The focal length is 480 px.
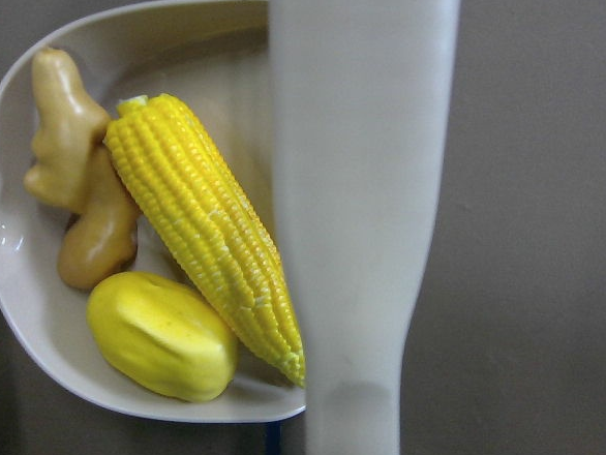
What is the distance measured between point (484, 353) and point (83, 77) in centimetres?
28.7

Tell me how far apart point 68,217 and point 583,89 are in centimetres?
30.6

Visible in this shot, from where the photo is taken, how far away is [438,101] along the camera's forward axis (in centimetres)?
11.6

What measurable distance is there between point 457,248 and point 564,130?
87mm

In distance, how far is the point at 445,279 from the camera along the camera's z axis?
0.950 ft

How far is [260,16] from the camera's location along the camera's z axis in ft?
0.875

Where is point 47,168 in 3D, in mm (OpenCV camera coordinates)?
(-133, -31, 248)

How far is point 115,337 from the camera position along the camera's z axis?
25.6cm

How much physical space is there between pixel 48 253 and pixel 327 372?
22.7cm

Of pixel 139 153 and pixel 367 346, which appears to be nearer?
pixel 367 346

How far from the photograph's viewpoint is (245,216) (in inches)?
9.97

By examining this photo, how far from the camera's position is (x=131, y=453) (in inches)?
13.47

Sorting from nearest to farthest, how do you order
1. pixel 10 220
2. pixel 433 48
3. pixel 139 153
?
pixel 433 48 < pixel 139 153 < pixel 10 220

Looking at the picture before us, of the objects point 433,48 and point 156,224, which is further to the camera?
point 156,224

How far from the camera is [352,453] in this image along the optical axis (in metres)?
0.127

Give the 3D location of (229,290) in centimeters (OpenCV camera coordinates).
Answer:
(-3.9, 3.3, 25.0)

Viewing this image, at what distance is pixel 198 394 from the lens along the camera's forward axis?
26.5cm

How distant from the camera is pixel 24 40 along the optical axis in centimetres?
29.8

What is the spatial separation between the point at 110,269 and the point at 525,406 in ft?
0.874

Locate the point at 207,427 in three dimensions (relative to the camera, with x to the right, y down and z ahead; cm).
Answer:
(-6.6, 13.8, 32.9)

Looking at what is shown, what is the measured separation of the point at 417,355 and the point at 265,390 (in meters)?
0.097

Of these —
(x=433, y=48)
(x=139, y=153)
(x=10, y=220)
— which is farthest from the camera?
(x=10, y=220)

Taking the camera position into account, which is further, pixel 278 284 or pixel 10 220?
pixel 10 220
